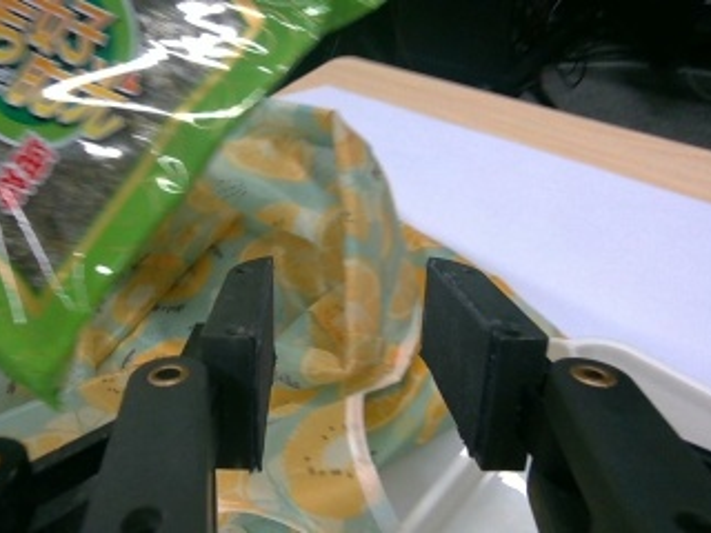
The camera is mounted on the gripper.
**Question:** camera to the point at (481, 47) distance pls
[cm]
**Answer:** 156.6 centimeters.

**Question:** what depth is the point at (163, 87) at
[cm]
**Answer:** 12.9 centimeters.

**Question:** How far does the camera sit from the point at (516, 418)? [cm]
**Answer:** 7.7 centimeters.

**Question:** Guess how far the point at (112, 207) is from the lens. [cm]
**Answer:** 12.9 centimeters.

